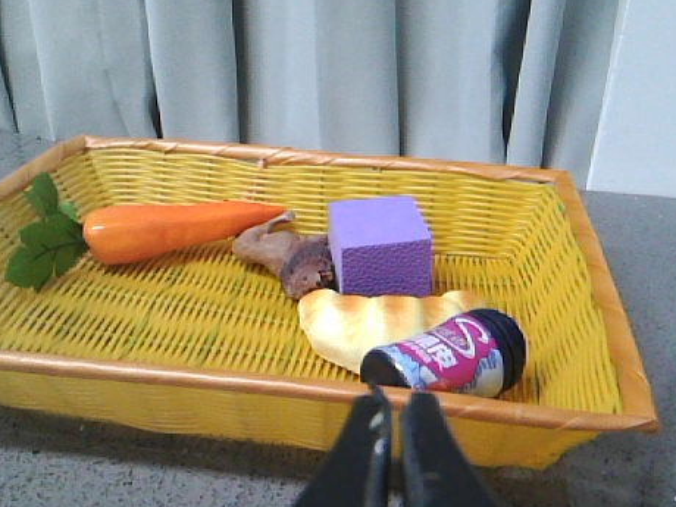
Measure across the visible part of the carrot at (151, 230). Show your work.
Physical size ≈ 12.5 cm
Endpoints: (84, 238), (267, 219)
Apparent size = √((267 − 84)² + (238 − 219)²) = 184 px
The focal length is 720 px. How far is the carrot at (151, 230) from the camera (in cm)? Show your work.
Distance = focal length × physical size ÷ apparent size = 720 × 12.5 ÷ 184 = 48.9 cm
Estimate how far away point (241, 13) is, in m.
0.687
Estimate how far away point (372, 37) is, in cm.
66.7
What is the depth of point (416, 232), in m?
0.459
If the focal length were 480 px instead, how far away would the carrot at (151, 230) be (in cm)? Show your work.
Distance = focal length × physical size ÷ apparent size = 480 × 12.5 ÷ 184 = 32.6 cm
